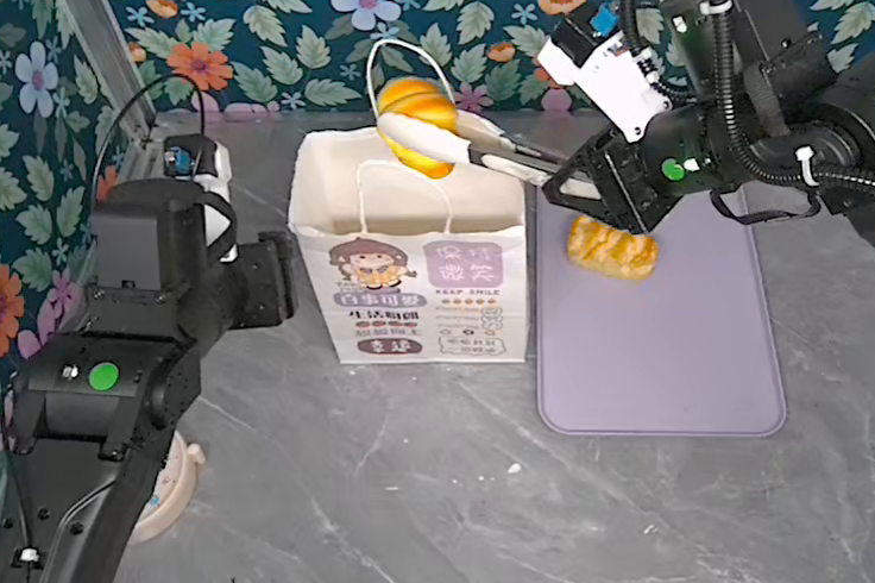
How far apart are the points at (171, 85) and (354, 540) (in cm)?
69.9
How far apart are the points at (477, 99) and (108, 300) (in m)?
0.784
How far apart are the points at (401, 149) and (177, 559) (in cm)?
48.6
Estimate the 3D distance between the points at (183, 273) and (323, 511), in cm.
44.8
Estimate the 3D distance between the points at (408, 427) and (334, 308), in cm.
16.5
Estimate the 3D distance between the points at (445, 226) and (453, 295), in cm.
12.5
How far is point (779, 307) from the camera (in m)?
1.033
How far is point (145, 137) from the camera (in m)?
1.258
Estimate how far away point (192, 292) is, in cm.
58.0
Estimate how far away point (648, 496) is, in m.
0.899
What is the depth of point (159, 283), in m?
0.525
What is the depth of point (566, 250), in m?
1.065
